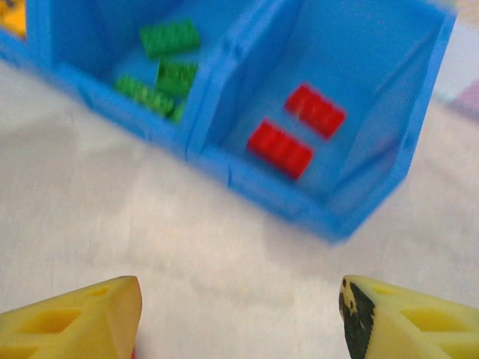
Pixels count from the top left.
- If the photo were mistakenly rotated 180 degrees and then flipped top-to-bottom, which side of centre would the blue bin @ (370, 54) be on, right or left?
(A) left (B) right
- (A)
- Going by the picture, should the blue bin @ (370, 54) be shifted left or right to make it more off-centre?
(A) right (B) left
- (A)
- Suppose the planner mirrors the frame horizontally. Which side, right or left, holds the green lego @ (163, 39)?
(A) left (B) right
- (B)
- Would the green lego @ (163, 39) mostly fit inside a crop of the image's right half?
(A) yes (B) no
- (B)
